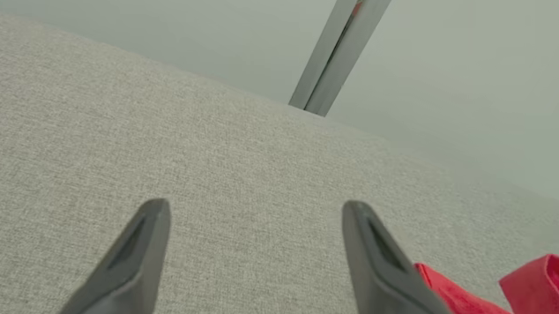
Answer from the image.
range to the spot at pixel x=210, y=310: 20.6 centimeters
estimated depth of the spot at pixel x=301, y=134: 40.1 centimeters
farther target (the spot at pixel x=494, y=210, the spot at pixel x=215, y=142): the spot at pixel x=494, y=210
the spot at pixel x=149, y=69 camera depth: 39.8 centimeters
greater camera distance (the spot at pixel x=26, y=4, the spot at pixel x=313, y=222): the spot at pixel x=26, y=4
